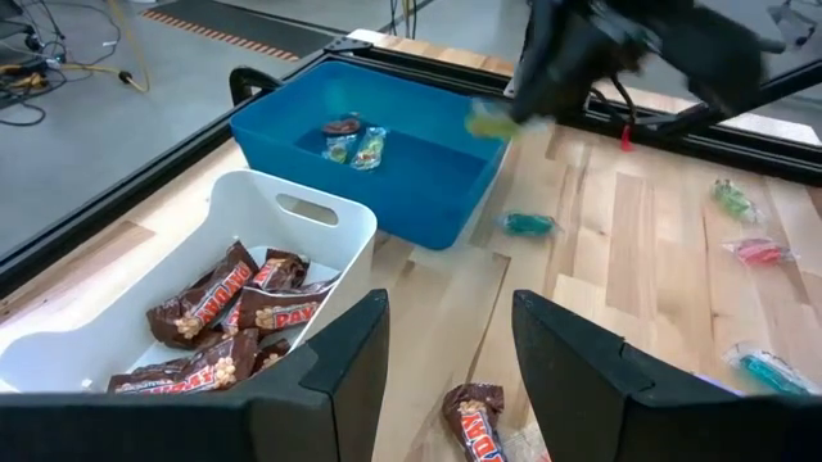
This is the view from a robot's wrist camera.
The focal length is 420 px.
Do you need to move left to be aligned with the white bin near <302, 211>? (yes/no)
Yes
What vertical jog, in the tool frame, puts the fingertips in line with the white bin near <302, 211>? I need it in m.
0.048 metres down
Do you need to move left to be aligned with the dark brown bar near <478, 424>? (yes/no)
No
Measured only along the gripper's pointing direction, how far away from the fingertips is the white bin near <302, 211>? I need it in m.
0.248 metres
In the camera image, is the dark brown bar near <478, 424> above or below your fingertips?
Below
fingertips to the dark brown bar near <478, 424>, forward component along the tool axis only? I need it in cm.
10.4 centimetres
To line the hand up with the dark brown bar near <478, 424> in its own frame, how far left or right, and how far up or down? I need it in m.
0.029 metres to the right; 0.141 metres down
